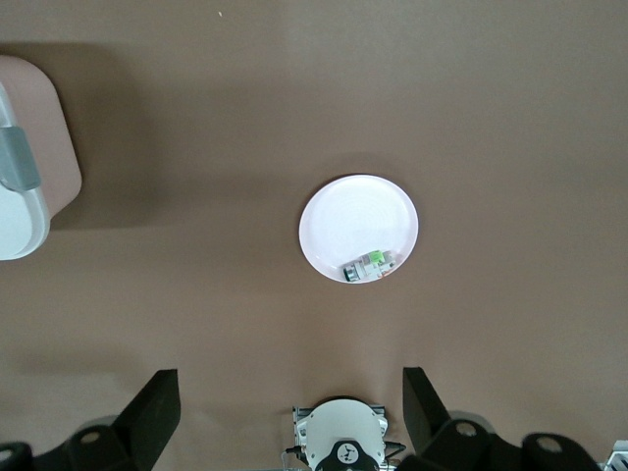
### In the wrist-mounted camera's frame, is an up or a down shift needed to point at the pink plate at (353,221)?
Shift up, then it points at the pink plate at (353,221).

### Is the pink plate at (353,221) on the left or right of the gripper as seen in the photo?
Going by the photo, right.

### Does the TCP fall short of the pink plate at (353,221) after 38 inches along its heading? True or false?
false

